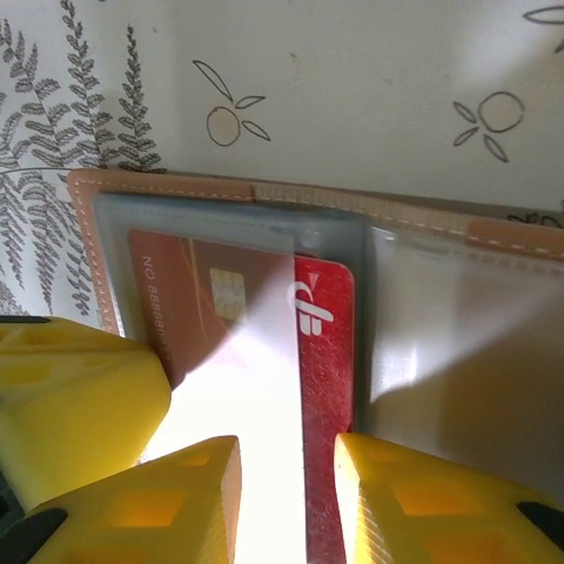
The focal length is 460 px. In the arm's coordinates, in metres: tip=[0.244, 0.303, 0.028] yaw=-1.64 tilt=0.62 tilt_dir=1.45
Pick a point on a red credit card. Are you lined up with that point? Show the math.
Red credit card: at (324, 284)
Spot straight below the gripper: (309, 436)
Error right in the image ≈ 0.005 m
Error up in the image ≈ 0.037 m
Image right, in the arm's axes = (cos(yaw), sin(yaw)) = (cos(-1.64), sin(-1.64)) = (-0.069, -0.998)
Image up, in the arm's axes = (-sin(yaw), cos(yaw)) = (0.998, -0.069)
Move = error right · image right + error up · image up = 0.005 · (-0.069, -0.998) + 0.037 · (0.998, -0.069) = (0.037, -0.008) m
Target = tip + move = (0.244, 0.303) + (0.037, -0.008) = (0.281, 0.295) m
Distance to move = √(0.037² + (-0.008)²) = 0.038 m
Lined up (within 0.02 m)? 0.038 ≥ 0.02, so no
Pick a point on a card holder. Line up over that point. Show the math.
Card holder: at (510, 334)
Spot straight below the gripper: (309, 436)
Error right in the image ≈ 0.034 m
Error up in the image ≈ 0.033 m
Image right, in the arm's axes = (cos(yaw), sin(yaw)) = (cos(-1.64), sin(-1.64)) = (-0.069, -0.998)
Image up, in the arm's axes = (-sin(yaw), cos(yaw)) = (0.998, -0.069)
Move = error right · image right + error up · image up = 0.034 · (-0.069, -0.998) + 0.033 · (0.998, -0.069) = (0.031, -0.036) m
Target = tip + move = (0.244, 0.303) + (0.031, -0.036) = (0.275, 0.267) m
Distance to move = √(0.031² + (-0.036)²) = 0.048 m
Lined up before moving (within 0.02 m)? 0.048 ≥ 0.02, so no
